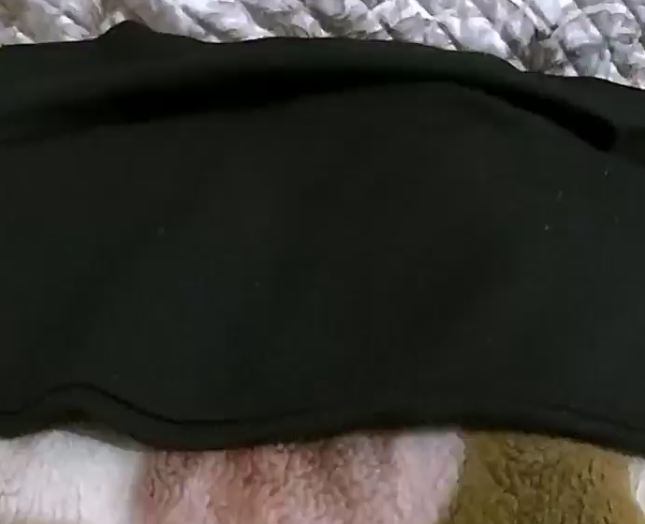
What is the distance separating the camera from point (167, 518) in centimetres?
11.2

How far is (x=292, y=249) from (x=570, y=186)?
132 mm

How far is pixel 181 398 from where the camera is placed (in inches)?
5.23

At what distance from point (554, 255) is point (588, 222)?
41mm

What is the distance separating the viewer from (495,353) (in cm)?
14.2

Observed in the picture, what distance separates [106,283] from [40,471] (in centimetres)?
5.8

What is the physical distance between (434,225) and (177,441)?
0.10 meters

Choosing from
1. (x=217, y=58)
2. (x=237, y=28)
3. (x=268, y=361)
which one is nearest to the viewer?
(x=268, y=361)

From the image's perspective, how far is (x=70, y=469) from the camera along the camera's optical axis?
122 millimetres

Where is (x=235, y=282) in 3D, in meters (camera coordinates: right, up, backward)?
(-0.024, -0.005, -0.161)

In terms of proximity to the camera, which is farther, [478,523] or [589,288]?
[589,288]

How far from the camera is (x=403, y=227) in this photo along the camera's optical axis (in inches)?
7.15

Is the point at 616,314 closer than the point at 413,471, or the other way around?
the point at 413,471

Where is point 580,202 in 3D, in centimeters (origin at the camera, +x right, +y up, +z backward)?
(10.4, 2.9, -22.1)

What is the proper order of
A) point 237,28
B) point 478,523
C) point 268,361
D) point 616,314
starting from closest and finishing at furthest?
point 478,523, point 268,361, point 616,314, point 237,28

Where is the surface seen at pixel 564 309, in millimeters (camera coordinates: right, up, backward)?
(71, -11, -160)

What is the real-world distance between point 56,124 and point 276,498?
8.04 inches

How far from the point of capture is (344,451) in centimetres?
12.6

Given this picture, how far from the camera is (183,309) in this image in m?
0.15

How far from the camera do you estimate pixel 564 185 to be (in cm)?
23.0

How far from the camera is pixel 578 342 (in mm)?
151

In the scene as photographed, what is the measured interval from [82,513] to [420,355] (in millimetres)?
89

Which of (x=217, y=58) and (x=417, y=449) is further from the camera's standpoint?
(x=217, y=58)
